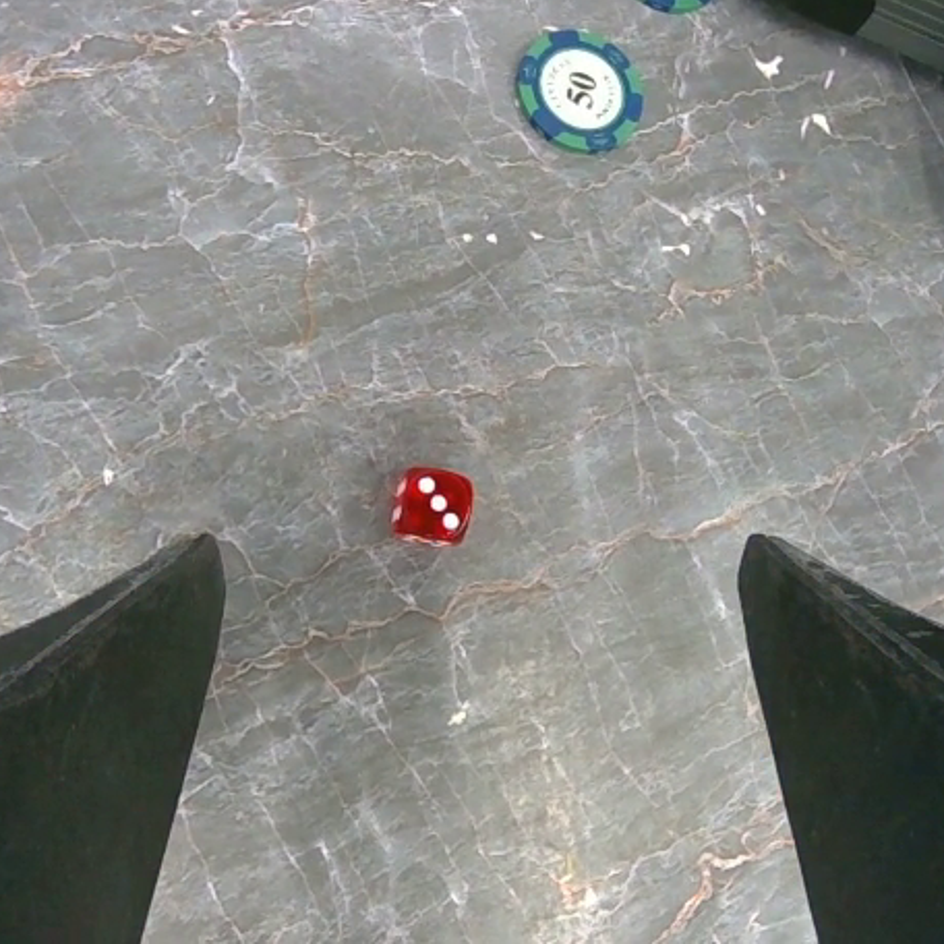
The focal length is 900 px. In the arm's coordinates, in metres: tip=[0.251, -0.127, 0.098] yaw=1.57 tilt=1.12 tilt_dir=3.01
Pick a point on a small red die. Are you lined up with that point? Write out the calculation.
Small red die: pixel (431, 493)
Where the gripper would land if it went straight down: (398, 596)
Gap right in the picture ≈ 0.005 m
Gap up in the picture ≈ 0.024 m
Picture right, in the arm's axes = (cos(yaw), sin(yaw)) = (cos(1.57), sin(1.57)) = (0.001, 1.000)
Picture up, in the arm's axes = (-sin(yaw), cos(yaw)) = (-1.000, 0.001)
Move = gap right × picture right + gap up × picture up = 0.005 × (0.001, 1.000) + 0.024 × (-1.000, 0.001) = (-0.024, 0.005) m
New position = tip + move = (0.251, -0.127) + (-0.024, 0.005) = (0.227, -0.122) m
Distance to move = √((-0.024)² + 0.005²) = 0.025 m
Lined up (within 0.02 m)? 0.025 ≥ 0.02, so no
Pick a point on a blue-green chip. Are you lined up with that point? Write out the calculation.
Blue-green chip: pixel (578, 85)
Where the gripper would land if it went straight down: (398, 596)
Gap right in the picture ≈ 0.051 m
Gap up in the picture ≈ 0.153 m
Picture right, in the arm's axes = (cos(yaw), sin(yaw)) = (cos(1.57), sin(1.57)) = (0.001, 1.000)
Picture up, in the arm's axes = (-sin(yaw), cos(yaw)) = (-1.000, 0.001)
Move = gap right × picture right + gap up × picture up = 0.051 × (0.001, 1.000) + 0.153 × (-1.000, 0.001) = (-0.153, 0.051) m
New position = tip + move = (0.251, -0.127) + (-0.153, 0.051) = (0.098, -0.076) m
Distance to move = √((-0.153)² + 0.051²) = 0.161 m
Lined up (within 0.02 m)? 0.161 ≥ 0.02, so no
